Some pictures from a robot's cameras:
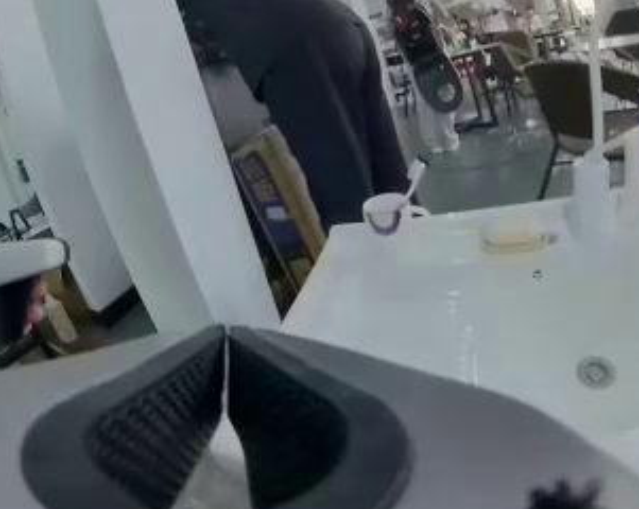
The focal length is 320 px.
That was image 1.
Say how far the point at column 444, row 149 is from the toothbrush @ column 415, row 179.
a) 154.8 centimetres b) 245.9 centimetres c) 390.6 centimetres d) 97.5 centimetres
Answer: b) 245.9 centimetres
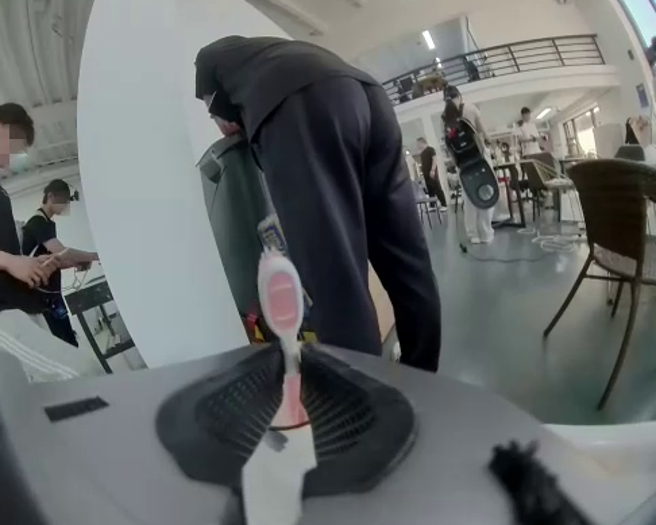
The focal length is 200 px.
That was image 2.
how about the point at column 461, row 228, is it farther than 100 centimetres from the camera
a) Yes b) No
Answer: a) Yes
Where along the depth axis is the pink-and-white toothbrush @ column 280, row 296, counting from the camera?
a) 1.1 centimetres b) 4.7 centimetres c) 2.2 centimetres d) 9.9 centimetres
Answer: d) 9.9 centimetres
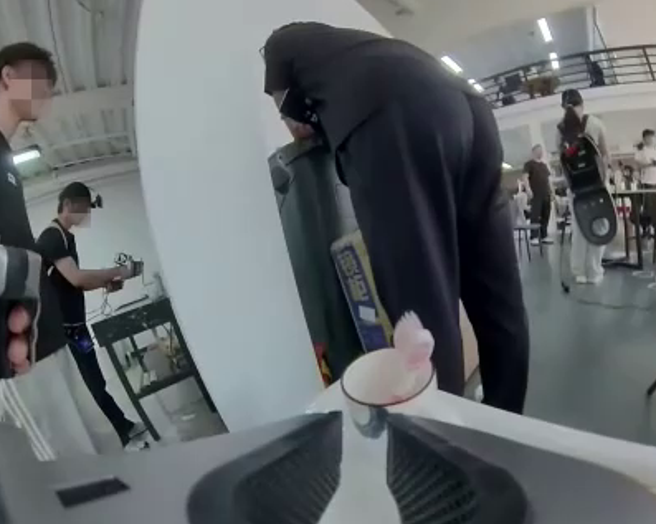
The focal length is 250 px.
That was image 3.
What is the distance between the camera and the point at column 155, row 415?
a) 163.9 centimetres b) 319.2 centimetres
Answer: a) 163.9 centimetres
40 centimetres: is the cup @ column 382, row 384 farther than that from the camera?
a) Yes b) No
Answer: b) No
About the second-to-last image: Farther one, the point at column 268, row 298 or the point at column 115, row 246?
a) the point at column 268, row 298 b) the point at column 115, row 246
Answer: b) the point at column 115, row 246
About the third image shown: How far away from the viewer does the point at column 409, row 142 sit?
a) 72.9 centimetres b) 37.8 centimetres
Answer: b) 37.8 centimetres
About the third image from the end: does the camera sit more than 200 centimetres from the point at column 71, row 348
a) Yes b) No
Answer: b) No
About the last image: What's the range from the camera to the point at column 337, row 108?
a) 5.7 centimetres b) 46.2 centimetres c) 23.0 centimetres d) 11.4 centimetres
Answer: b) 46.2 centimetres
